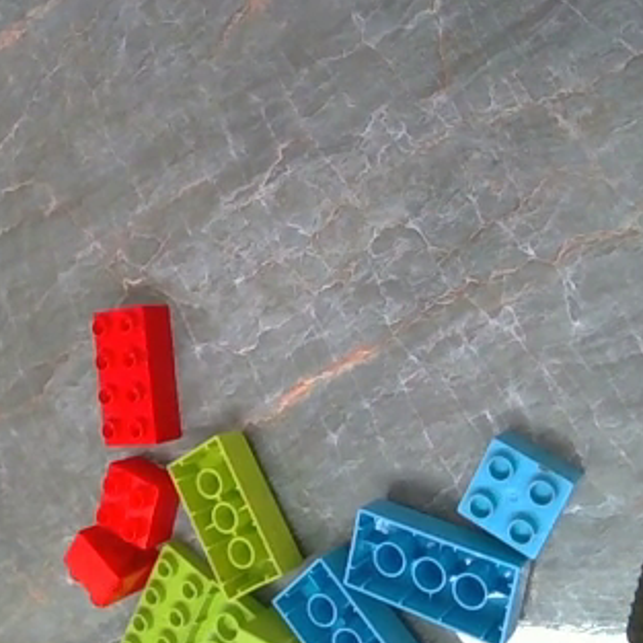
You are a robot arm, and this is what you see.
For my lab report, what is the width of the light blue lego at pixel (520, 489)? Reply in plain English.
From the image, the width of the light blue lego at pixel (520, 489) is estimated at 31 mm.
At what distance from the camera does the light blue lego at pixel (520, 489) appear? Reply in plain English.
The range from the camera to the light blue lego at pixel (520, 489) is 281 mm.
